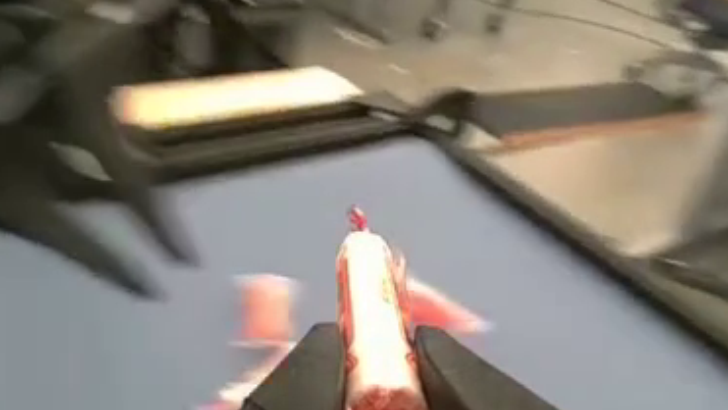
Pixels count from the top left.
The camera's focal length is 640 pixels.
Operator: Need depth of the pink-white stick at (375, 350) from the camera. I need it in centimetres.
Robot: Around 10 cm.
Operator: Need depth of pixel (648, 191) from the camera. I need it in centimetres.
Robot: Around 252 cm.
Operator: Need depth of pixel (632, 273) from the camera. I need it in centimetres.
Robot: Around 50 cm.
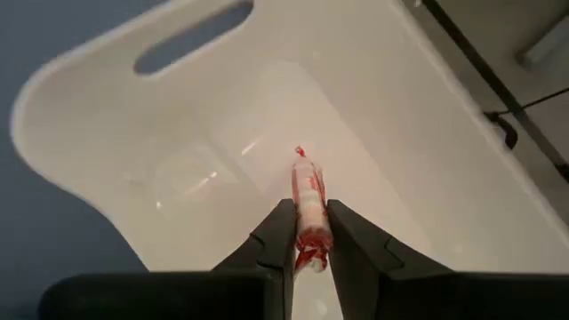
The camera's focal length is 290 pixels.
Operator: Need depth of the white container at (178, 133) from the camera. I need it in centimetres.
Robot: Around 17 cm.
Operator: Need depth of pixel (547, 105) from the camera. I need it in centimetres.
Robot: Around 130 cm.
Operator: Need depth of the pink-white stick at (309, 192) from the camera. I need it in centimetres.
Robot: Around 11 cm.
